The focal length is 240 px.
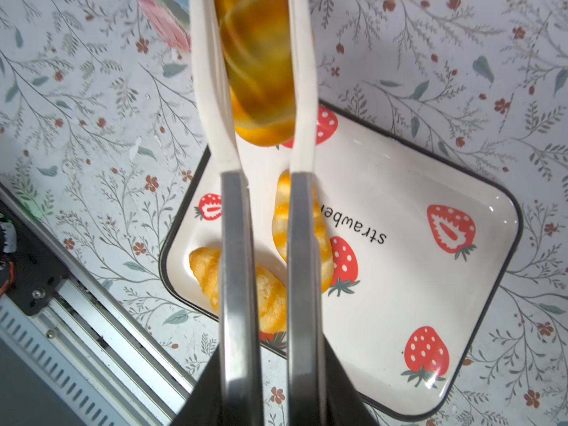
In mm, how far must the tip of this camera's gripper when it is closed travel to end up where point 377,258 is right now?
221

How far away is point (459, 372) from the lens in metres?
0.288

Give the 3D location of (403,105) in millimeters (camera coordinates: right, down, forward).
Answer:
(141, -120, 286)

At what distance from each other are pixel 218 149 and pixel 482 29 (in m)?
0.379

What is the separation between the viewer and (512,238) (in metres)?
0.269

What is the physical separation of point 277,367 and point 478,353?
23.4cm

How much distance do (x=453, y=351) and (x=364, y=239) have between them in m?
0.148

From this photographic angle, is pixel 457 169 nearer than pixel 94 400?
Yes

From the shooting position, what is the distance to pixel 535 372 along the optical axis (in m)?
0.287

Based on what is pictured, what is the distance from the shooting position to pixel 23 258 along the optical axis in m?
0.284

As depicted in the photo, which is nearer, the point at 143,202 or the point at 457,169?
the point at 457,169

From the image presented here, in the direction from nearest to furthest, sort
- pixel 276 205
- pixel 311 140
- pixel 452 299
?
pixel 311 140
pixel 276 205
pixel 452 299

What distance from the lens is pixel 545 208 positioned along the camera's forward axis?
28.5cm

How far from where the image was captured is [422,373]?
28.4 centimetres

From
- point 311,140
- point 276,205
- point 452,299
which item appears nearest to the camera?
point 311,140

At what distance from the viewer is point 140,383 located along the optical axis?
0.963ft

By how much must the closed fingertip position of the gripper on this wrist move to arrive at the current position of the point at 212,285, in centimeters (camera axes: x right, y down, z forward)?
(-6.9, 2.2, 14.9)

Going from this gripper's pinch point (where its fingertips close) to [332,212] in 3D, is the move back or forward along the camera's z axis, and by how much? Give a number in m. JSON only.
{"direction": "forward", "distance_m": 0.190}

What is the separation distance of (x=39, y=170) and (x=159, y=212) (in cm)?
16.9

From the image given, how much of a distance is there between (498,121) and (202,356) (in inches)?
17.25

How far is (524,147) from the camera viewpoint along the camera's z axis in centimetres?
28.5

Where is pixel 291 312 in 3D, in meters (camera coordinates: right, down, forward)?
(0.002, 0.024, 0.062)

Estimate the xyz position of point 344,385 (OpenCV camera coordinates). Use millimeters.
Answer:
(17, 45, 68)

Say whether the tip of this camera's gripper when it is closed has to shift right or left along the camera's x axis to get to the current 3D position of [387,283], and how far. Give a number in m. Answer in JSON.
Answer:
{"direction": "right", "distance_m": 0.124}

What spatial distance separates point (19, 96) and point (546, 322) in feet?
2.274

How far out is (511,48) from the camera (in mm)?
284

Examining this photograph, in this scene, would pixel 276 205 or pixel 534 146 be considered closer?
pixel 276 205
